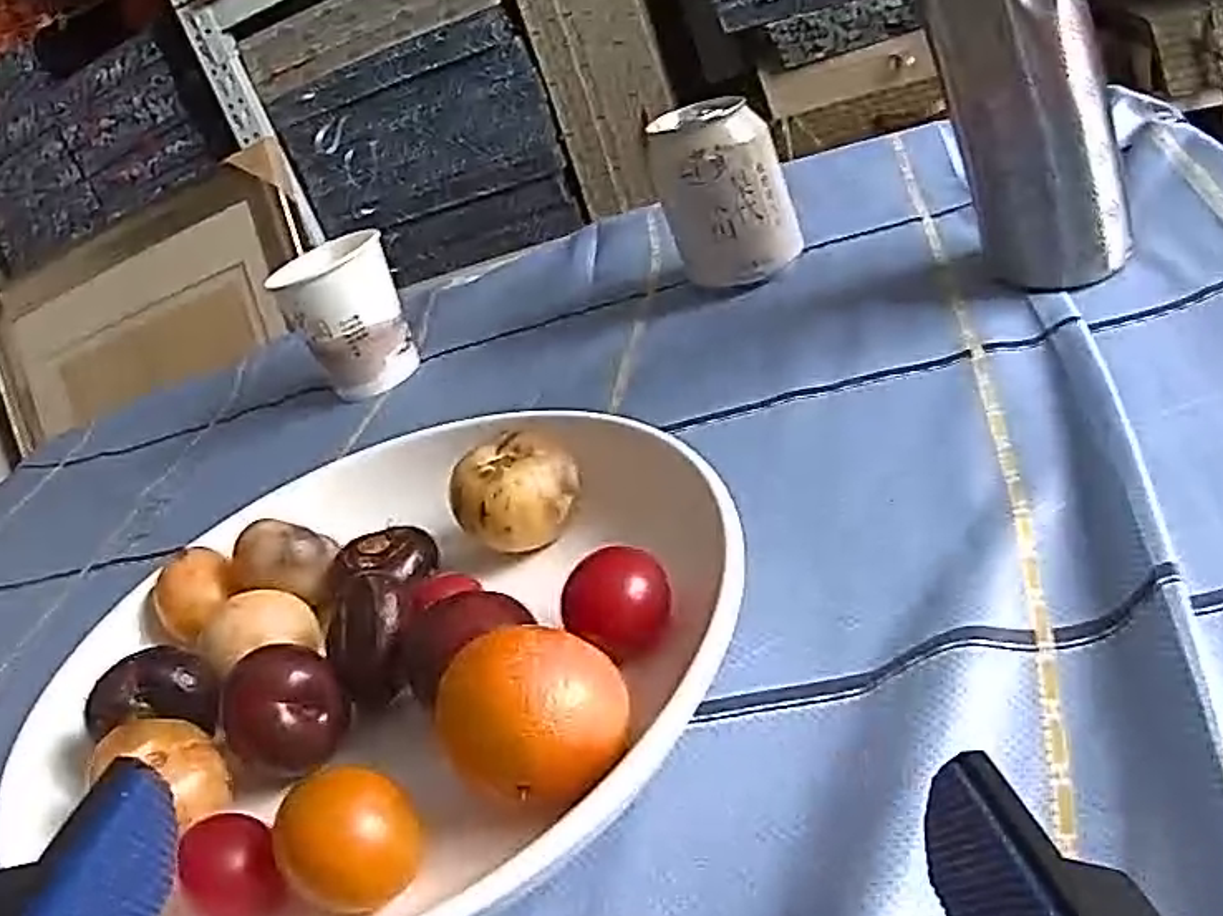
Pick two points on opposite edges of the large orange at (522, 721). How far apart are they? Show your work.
True size ≈ 4.4 cm
Endpoints: (466, 778), (597, 647)
Apparent size = sqrt((597 - 466)^2 + (778 - 647)^2) = 185 px
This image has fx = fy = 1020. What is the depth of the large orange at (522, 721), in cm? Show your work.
Depth = focal length * true size / apparent size = 1020 * 4.4 / 185 = 24.3 cm
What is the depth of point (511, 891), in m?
0.202
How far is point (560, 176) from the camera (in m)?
1.400
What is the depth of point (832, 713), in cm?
25.4
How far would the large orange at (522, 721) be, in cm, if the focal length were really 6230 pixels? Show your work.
Depth = focal length * true size / apparent size = 6230 * 4.4 / 185 = 148.2 cm
